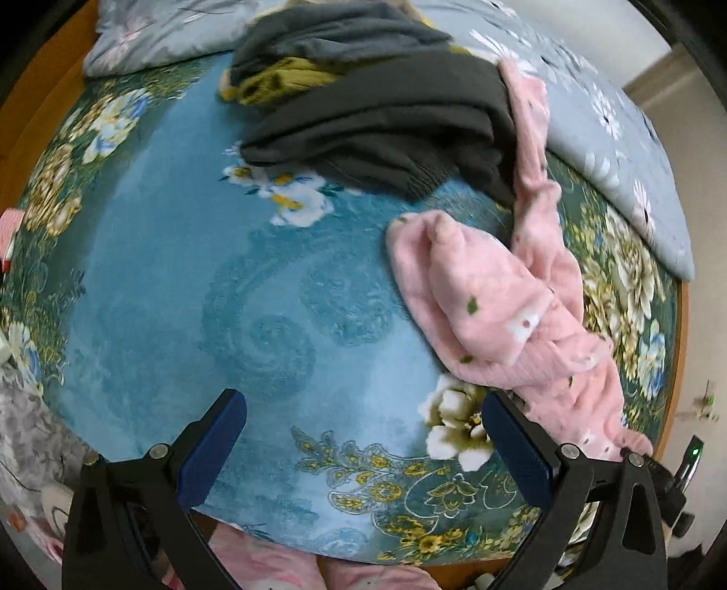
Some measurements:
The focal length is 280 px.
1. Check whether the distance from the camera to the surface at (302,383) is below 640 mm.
yes
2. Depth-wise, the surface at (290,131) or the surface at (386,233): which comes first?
the surface at (290,131)
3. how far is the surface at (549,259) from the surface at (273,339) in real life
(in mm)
roughly 355 mm
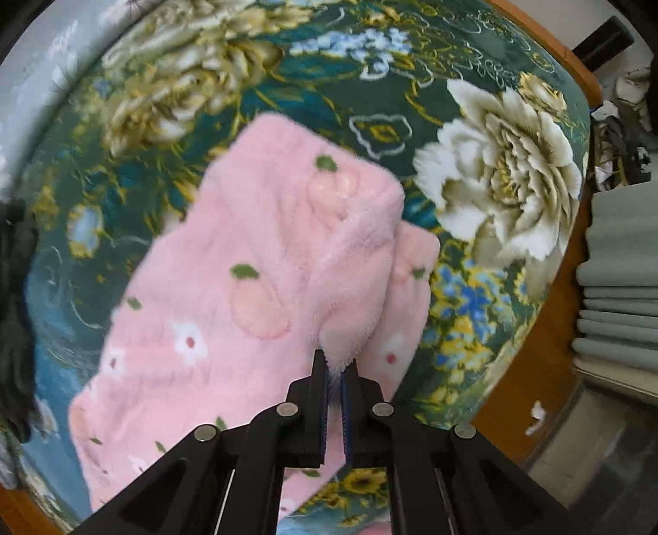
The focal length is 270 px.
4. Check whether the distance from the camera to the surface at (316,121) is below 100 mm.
no
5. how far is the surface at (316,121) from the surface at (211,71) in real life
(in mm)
roughly 152 mm
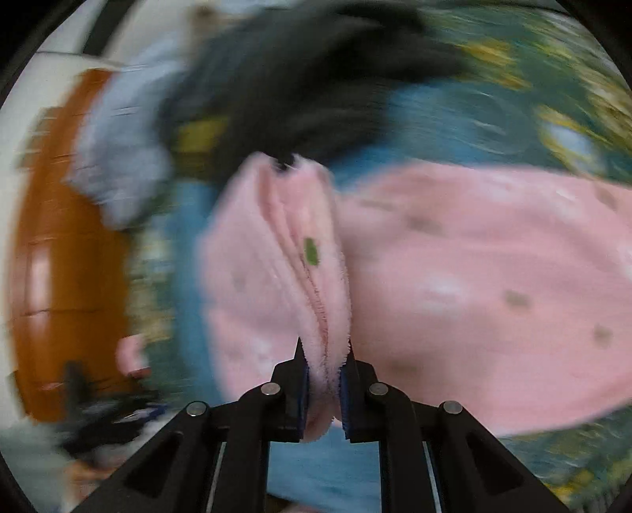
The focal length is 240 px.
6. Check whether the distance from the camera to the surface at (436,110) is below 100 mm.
no
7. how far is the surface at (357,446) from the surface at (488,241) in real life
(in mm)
roughly 274 mm
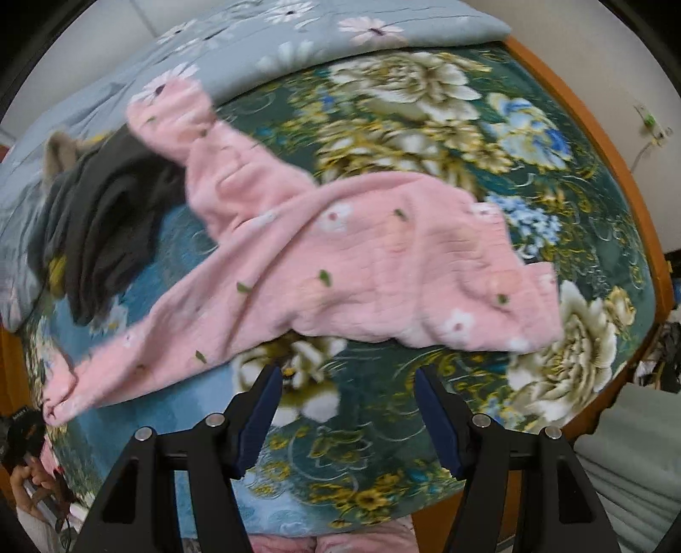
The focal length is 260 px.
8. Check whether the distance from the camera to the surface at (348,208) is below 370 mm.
yes
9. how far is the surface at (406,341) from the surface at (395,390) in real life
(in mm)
roughly 62 mm
